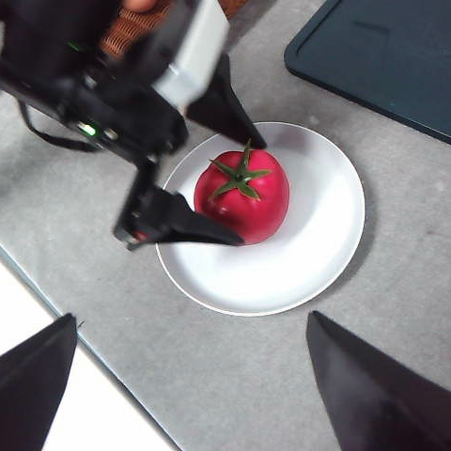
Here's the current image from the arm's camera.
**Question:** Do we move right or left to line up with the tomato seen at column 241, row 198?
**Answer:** right

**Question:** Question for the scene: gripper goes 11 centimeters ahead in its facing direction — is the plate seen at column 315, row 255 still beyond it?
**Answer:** yes

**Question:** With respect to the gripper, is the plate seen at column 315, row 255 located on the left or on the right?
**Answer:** right

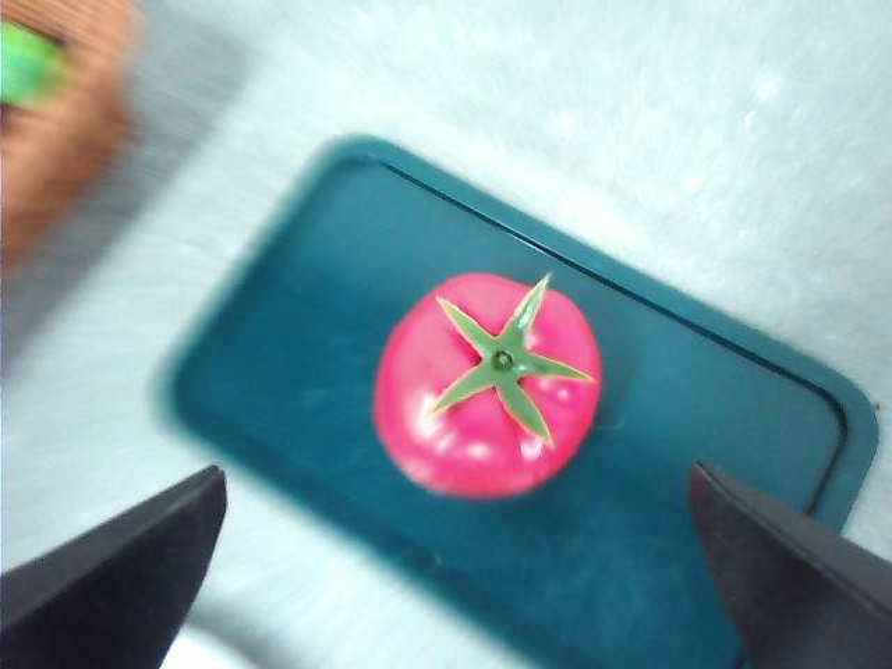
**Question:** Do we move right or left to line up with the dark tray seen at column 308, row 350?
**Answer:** left

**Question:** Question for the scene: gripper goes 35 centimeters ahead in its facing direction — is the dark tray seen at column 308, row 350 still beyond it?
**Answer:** no

